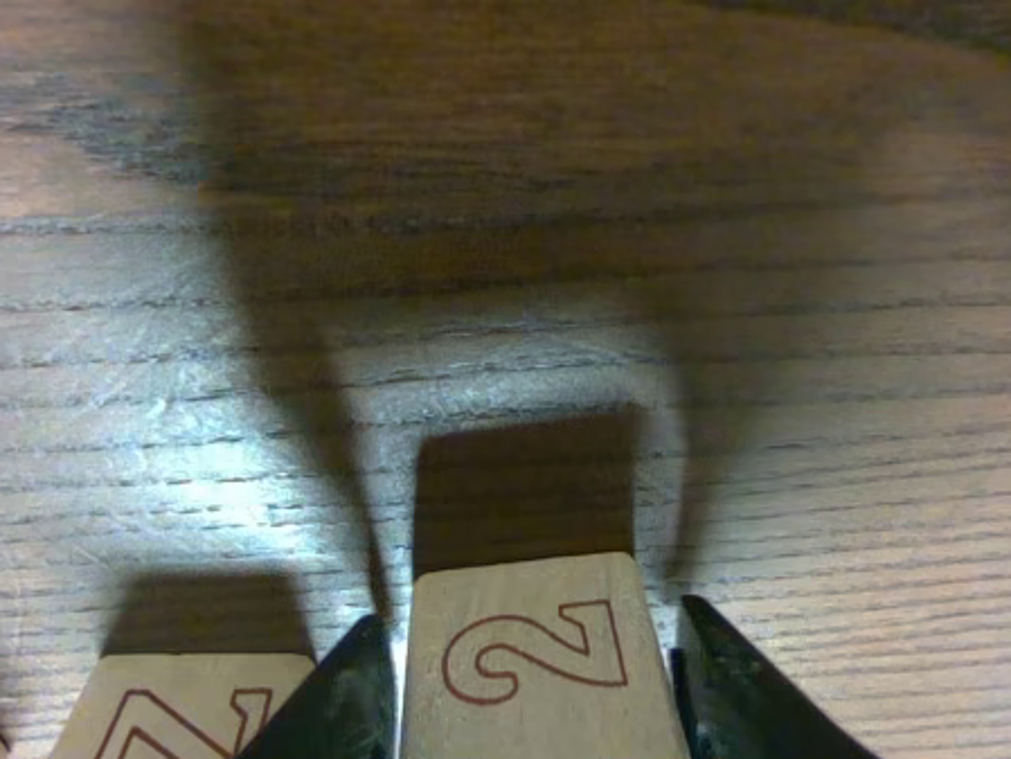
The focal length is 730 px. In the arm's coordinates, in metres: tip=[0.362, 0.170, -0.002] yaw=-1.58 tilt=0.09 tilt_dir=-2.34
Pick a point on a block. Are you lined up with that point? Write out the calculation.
Block: at (539, 717)
Where the gripper would land: (510, 627)
Gap right in the picture: about 0.002 m
Gap up in the picture: about 0.011 m, ignoring height (the point only appears below the landing spot because of the viewpoint)
Picture right, in the arm's axes = (cos(yaw), sin(yaw)) = (cos(-1.58), sin(-1.58)) = (-0.009, -1.000)
Picture up, in the arm's axes = (-sin(yaw), cos(yaw)) = (1.000, -0.009)
Move = gap right * picture right + gap up * picture up = 0.002 * (-0.009, -1.000) + 0.011 * (1.000, -0.009) = (0.011, -0.002) m
Goal = tip + move = (0.362, 0.170) + (0.011, -0.002) = (0.373, 0.168) m
Distance to move = sqrt(0.011^2 + (-0.002)^2) = 0.011 m
Lined up (within 0.02 m)? 0.011 < 0.02, so yes
